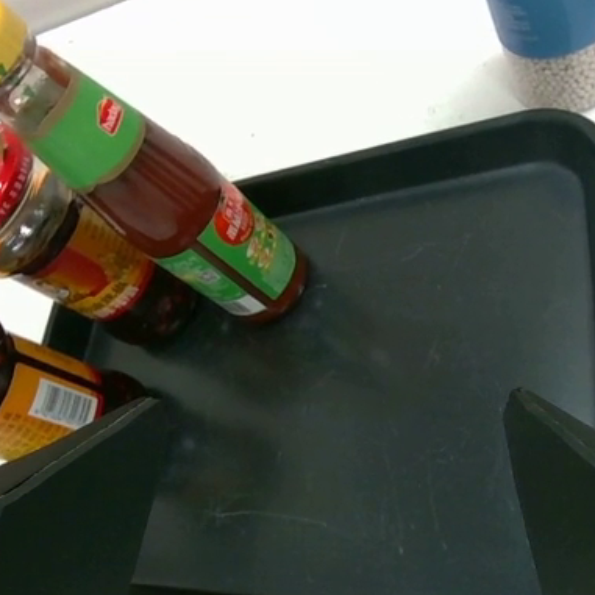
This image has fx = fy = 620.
**Question:** Are my finger tips less than 9.6 centimeters off from the tray at [477, 342]? (yes/no)
**Answer:** no

